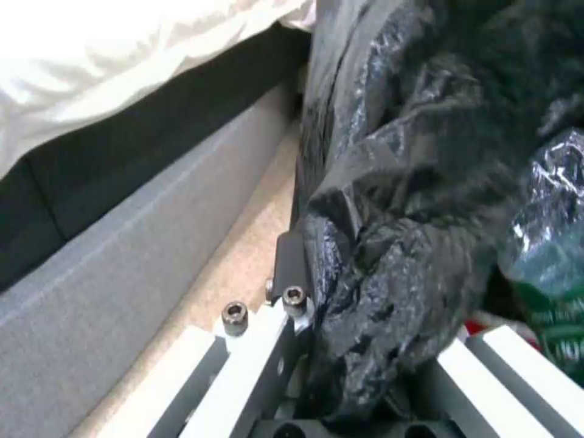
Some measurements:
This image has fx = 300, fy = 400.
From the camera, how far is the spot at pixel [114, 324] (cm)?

Estimated at 45.8 cm.

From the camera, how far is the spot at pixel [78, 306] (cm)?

Estimated at 40.8 cm.

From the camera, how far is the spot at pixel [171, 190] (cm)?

Estimated at 52.3 cm.

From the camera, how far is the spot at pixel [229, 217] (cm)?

Estimated at 70.4 cm.

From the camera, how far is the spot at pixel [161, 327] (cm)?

Estimated at 54.2 cm.

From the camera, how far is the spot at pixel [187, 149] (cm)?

Estimated at 57.2 cm.

